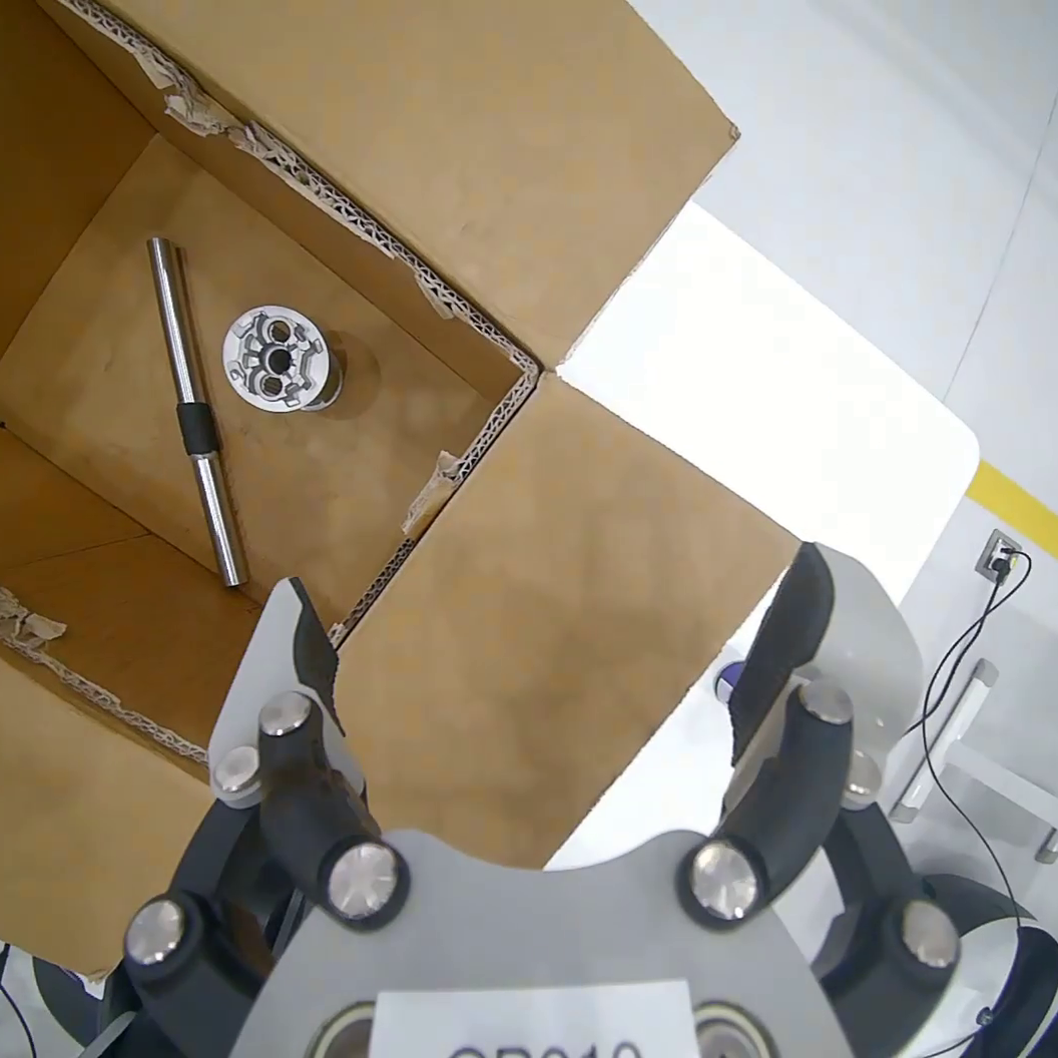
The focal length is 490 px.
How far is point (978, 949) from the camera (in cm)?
102.7
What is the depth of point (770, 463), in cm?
39.5
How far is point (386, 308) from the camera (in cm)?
30.4
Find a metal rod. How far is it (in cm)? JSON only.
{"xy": [200, 435], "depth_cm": 30.9}
